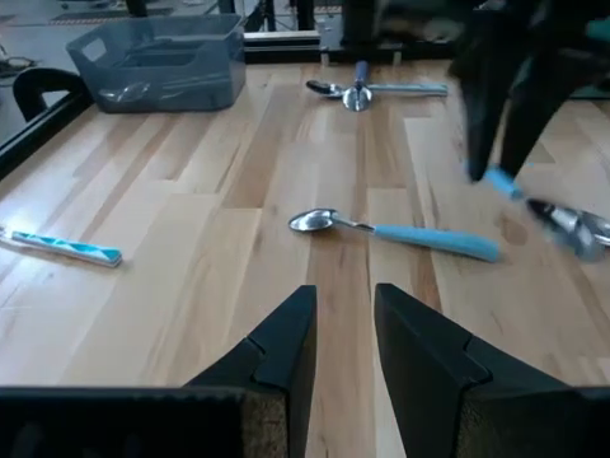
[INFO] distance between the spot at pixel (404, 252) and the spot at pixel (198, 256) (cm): 15.3
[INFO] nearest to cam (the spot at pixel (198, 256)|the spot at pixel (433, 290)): spot at pixel (433, 290)
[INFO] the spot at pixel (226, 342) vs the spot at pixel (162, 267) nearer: spot at pixel (226, 342)
